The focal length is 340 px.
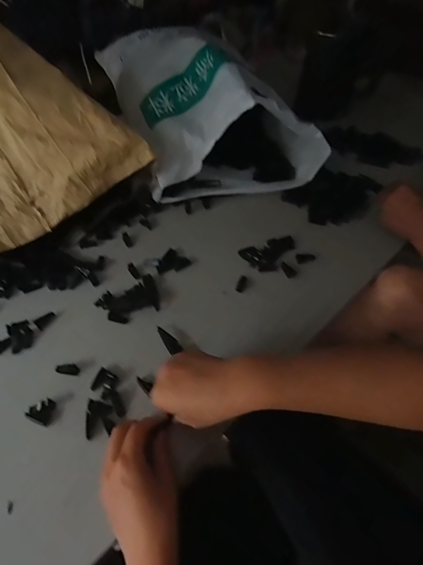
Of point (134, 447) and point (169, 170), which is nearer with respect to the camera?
point (134, 447)

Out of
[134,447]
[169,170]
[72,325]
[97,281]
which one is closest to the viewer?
[134,447]

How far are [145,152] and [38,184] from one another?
19.8cm

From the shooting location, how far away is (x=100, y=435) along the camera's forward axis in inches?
16.28

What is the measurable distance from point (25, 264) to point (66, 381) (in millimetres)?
227

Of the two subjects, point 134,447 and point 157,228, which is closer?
point 134,447

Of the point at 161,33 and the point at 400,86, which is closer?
the point at 161,33

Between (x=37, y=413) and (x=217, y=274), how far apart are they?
12.68 inches

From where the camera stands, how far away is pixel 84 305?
515 millimetres

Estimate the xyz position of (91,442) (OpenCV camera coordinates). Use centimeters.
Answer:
(-14.2, 18.2, 41.0)

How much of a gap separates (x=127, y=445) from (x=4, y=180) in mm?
489

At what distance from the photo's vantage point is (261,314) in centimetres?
52.8

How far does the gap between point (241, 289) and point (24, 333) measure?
0.332m

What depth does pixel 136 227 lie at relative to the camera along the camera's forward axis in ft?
2.070

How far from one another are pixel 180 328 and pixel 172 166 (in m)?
0.301

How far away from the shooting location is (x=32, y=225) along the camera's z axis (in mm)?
543

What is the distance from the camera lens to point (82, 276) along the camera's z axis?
55.2cm

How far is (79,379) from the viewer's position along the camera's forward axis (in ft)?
1.486

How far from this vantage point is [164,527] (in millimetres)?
335

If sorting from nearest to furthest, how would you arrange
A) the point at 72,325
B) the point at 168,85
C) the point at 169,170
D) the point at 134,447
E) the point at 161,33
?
the point at 134,447, the point at 72,325, the point at 169,170, the point at 168,85, the point at 161,33

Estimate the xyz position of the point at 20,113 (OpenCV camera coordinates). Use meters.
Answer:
(-0.342, -0.300, 0.535)

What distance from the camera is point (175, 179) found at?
1.940ft

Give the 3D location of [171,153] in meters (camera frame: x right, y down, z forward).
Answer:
(-0.078, -0.249, 0.619)
